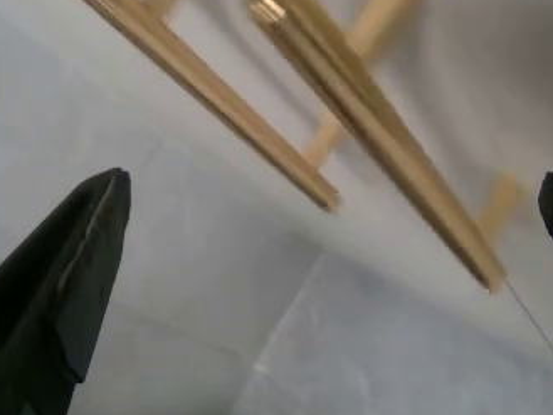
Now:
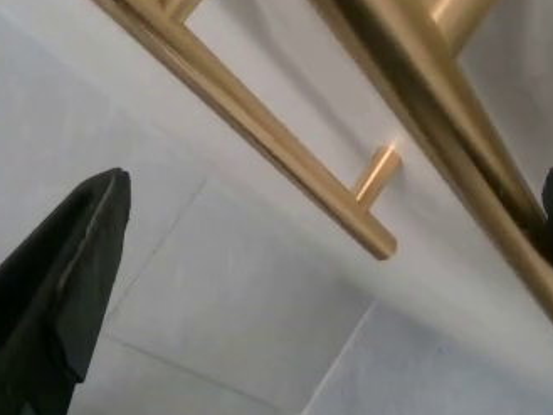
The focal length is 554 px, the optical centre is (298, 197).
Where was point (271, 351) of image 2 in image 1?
[229, 301]
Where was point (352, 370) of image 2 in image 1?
[305, 316]
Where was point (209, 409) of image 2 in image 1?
[172, 356]
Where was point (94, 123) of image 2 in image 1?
[54, 89]
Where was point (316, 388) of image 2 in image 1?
[272, 334]
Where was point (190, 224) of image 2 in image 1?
[150, 184]
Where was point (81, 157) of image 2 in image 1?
[42, 122]
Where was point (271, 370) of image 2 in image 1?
[230, 319]
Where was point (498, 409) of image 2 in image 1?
[436, 343]
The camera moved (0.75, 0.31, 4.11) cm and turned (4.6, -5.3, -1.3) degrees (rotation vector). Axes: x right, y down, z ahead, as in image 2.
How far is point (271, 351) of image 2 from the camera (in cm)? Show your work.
Match in image 1: (229, 301)
Lens distortion: small
With the camera's turn undone = (229, 301) rotated by (-4.6, 5.3, 1.3) degrees = (277, 346)
Parallax in x = 277 - 271 = 6 px, too small to triangulate
Depth ≈ 74.2 cm
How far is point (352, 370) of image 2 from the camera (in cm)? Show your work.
Match in image 1: (305, 316)
Lens distortion: small
With the camera's turn undone = (305, 316) rotated by (-4.6, 5.3, 1.3) degrees = (354, 365)
Parallax in y = 365 - 370 = -5 px, too small to triangulate
Depth ≈ 82.4 cm
